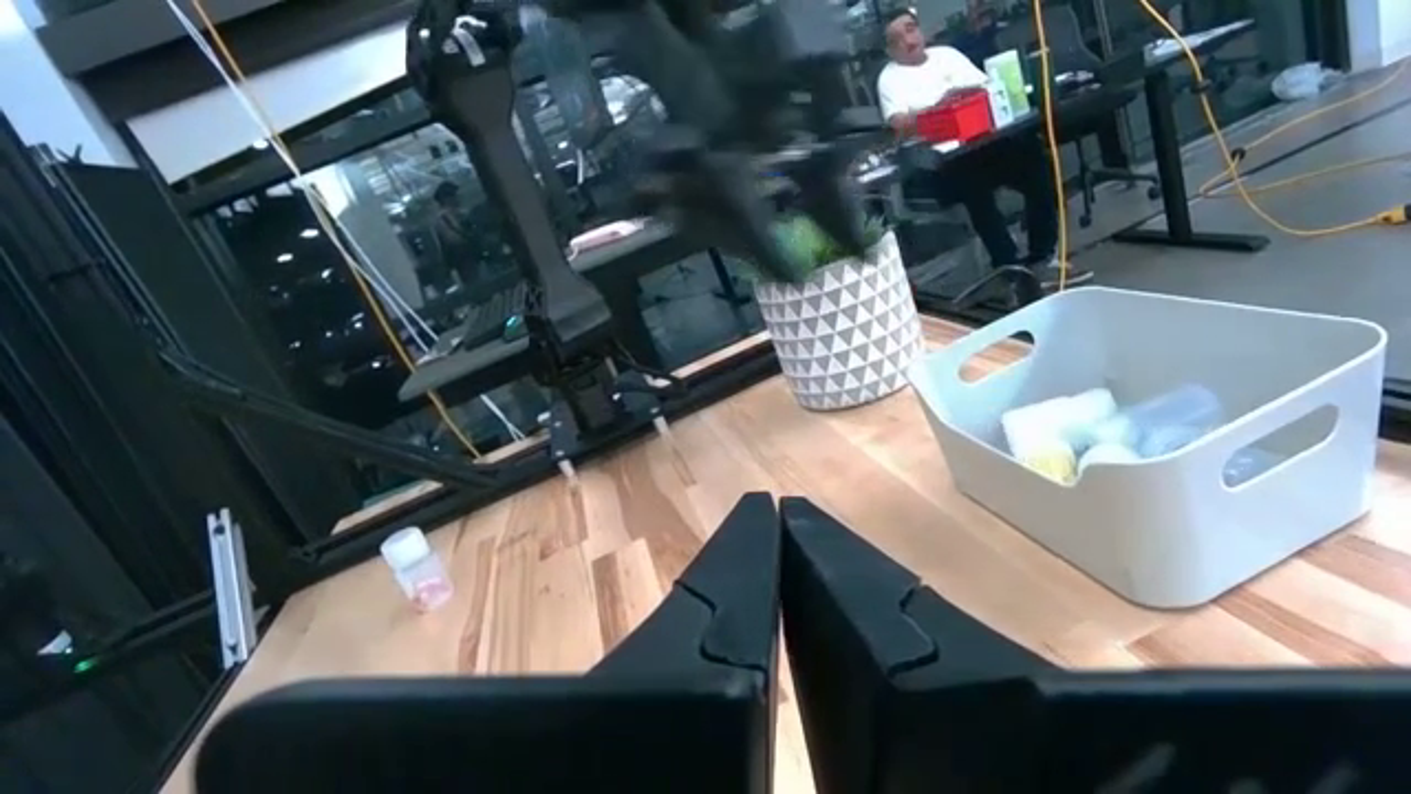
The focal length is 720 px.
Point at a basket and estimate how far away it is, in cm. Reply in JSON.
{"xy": [1162, 530], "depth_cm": 28.2}
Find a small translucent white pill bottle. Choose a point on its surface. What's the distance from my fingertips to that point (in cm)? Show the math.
Where the fingertips would meet: at (783, 521), depth: about 10.9 cm
Small translucent white pill bottle: at (408, 554), depth: about 56.9 cm
Ahead = object depth - fingertip depth = 56.9 - 10.9 = 46.0 cm
Right of the fingertips: about -25.4 cm
Down from the fingertips: about 10.5 cm
Straight-line distance = sqrt(ahead^2 + right^2 + down^2) = sqrt(46.0^2 + (-25.4)^2 + 10.5^2) = 53.6 cm
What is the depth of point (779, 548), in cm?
8.6
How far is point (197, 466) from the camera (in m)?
0.69
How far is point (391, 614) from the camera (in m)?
0.61
